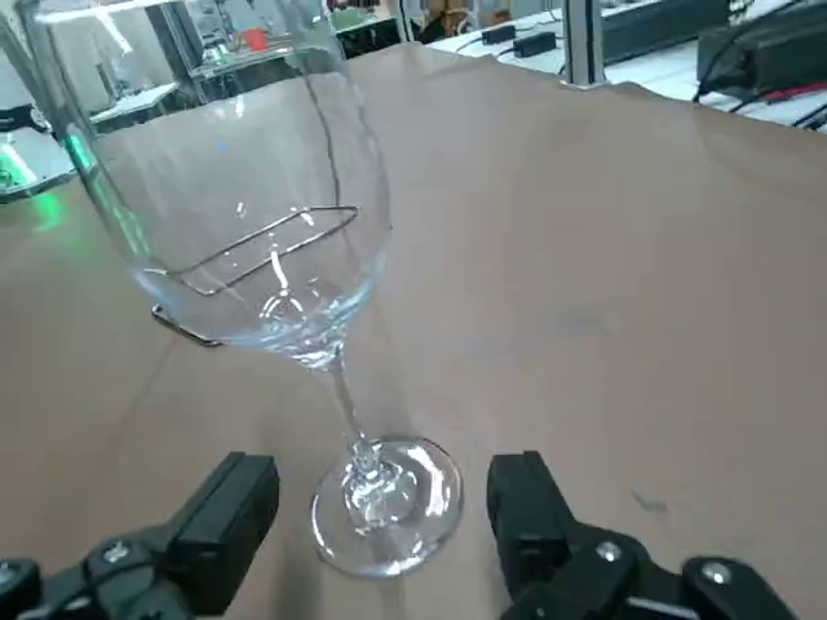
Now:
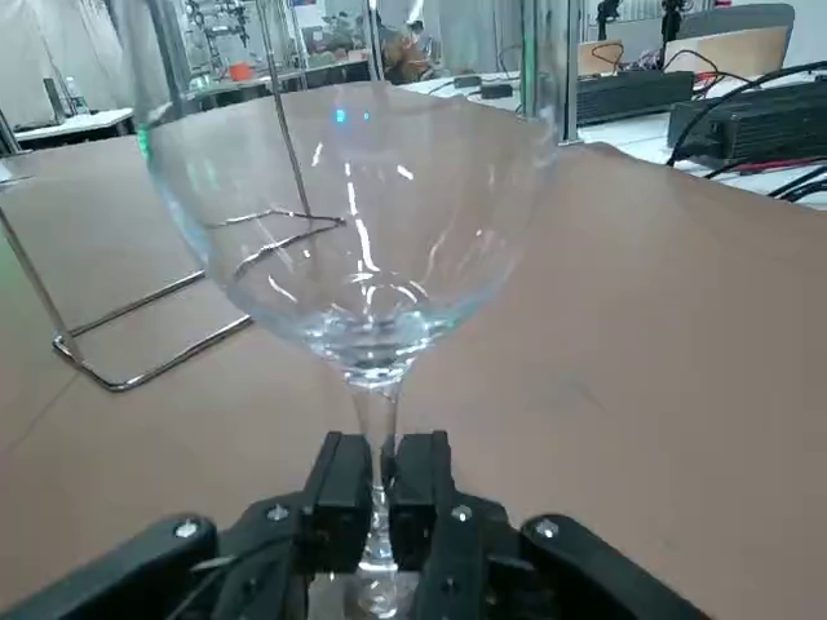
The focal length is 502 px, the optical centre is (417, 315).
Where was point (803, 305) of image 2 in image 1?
[802, 233]
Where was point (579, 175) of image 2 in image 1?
[604, 119]
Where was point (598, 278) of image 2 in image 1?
[615, 222]
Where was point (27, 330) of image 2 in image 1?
[128, 303]
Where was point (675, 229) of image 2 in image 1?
[692, 168]
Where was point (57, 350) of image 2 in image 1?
[157, 318]
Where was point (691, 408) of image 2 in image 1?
[686, 330]
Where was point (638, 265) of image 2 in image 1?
[654, 206]
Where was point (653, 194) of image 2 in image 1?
[675, 133]
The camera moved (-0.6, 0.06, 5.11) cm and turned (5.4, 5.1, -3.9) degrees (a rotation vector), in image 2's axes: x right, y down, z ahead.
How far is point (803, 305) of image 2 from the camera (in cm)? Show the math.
In image 1: (802, 233)
Lens distortion: small
Without the rotation = (802, 233) rotated by (-5.4, -5.1, 3.9) degrees = (735, 307)
Disparity in x = 735 - 803 = -68 px
Pixels from centre = 735 - 417 = 318 px
Depth = (focal length * move right - pixels from centre * move ahead) / disparity = (502 * (-0.6) - 318 * 5.11) / (-68) = (-301.2 - 1624.98) / (-68) = -1926.18 / (-68) = 28.3 cm
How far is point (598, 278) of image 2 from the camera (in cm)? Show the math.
In image 1: (615, 222)
Lens distortion: small
Without the rotation = (615, 222) rotated by (-5.4, -5.1, 3.9) degrees = (567, 284)
Disparity in x = 567 - 598 = -31 px
Pixels from centre = 567 - 417 = 150 px
Depth = (focal length * move right - pixels from centre * move ahead) / disparity = (502 * (-0.6) - 150 * 5.11) / (-31) = (-301.2 - 766.5) / (-31) = -1067.7 / (-31) = 34.4 cm
